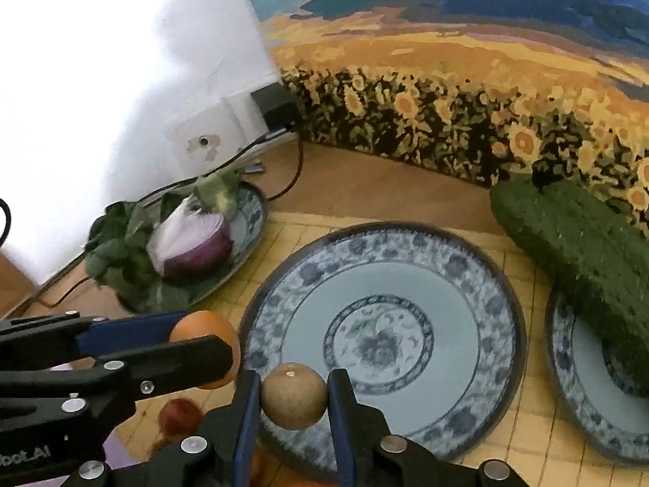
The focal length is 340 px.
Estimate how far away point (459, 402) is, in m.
0.16
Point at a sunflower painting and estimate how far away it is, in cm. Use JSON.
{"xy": [488, 53], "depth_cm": 16.4}
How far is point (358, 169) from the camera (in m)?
0.33
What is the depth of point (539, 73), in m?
0.15
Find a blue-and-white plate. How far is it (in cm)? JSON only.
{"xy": [405, 306], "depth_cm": 20.8}
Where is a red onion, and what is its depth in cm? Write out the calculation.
Location: (191, 243)
Opposite edges: (160, 274), (220, 214)
Size in pixels = √((220 − 160)² + (274 − 214)²) = 85 px
Physical size ≈ 6.7 cm
Distance from the camera = focal length × physical size ÷ size in pixels = 340 × 6.7 ÷ 85 = 26.8 cm
